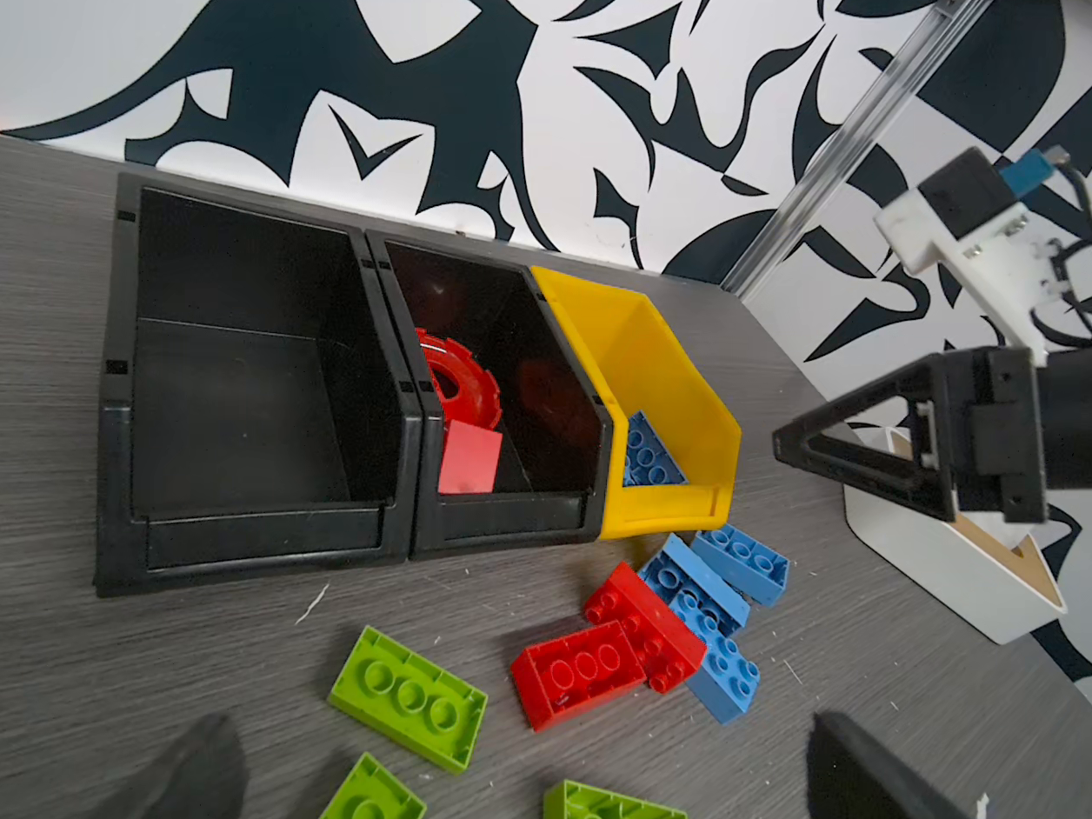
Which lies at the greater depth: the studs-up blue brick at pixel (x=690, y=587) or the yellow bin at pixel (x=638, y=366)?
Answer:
The yellow bin.
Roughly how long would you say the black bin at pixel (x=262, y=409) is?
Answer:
~188 millimeters.
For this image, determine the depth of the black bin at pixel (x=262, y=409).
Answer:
~332 millimeters.
